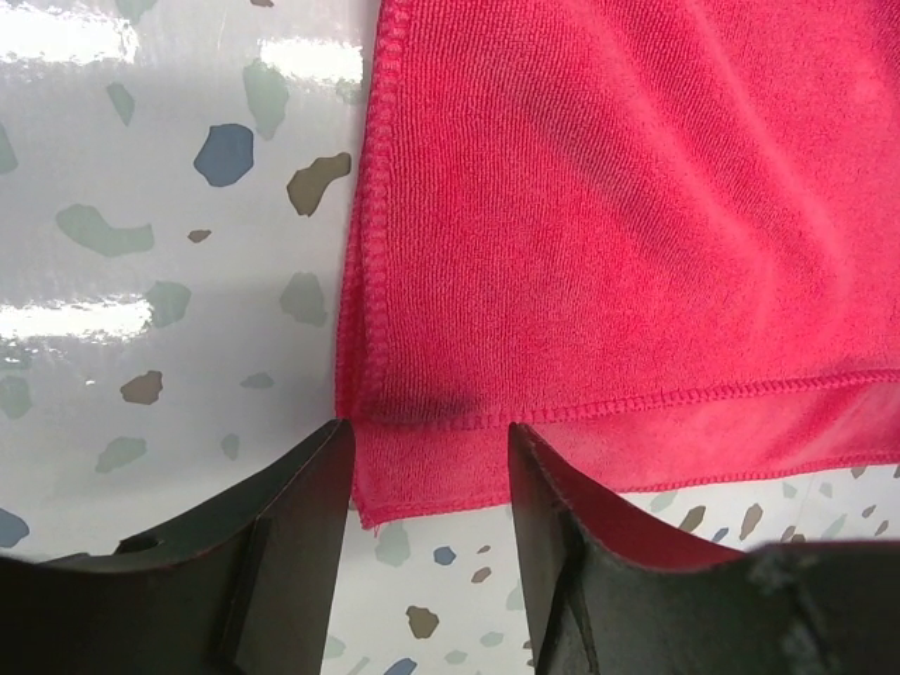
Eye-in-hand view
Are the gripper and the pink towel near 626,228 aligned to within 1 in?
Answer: No
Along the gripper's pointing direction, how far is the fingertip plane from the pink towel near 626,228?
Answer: I'd say 0.058 m.
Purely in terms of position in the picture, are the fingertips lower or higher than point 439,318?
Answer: The fingertips are lower in the picture.
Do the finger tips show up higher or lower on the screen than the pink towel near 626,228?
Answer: The finger tips are lower in the 2D image.
